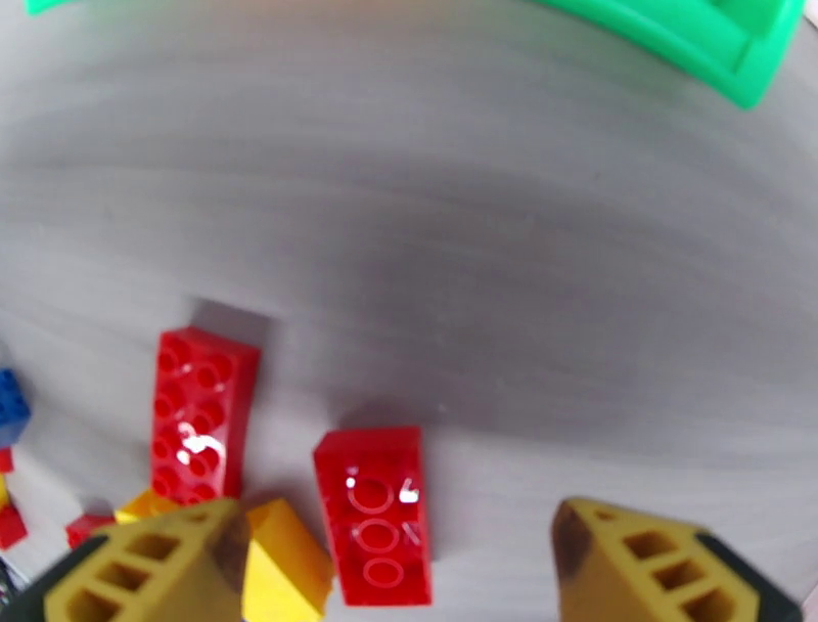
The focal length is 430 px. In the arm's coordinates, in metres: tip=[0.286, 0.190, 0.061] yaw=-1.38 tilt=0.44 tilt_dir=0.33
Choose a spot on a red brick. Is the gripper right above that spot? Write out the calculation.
Red brick: pixel (372, 512)
Going straight down, the gripper lands at: (419, 478)
Error right in the image ≈ -0.014 m
Error up in the image ≈ -0.013 m
Image right, in the arm's axes = (cos(yaw), sin(yaw)) = (cos(-1.38), sin(-1.38)) = (0.190, -0.982)
Image up, in the arm's axes = (-sin(yaw), cos(yaw)) = (0.982, 0.190)
Move = error right * image right + error up * image up = -0.014 * (0.190, -0.982) + (-0.013) * (0.982, 0.190) = (-0.015, 0.011) m
Goal = tip + move = (0.286, 0.190) + (-0.015, 0.011) = (0.271, 0.201) m
Distance to move = sqrt((-0.015)^2 + 0.011^2) = 0.019 m
Lined up (within 0.02 m)? 0.019 < 0.02, so yes
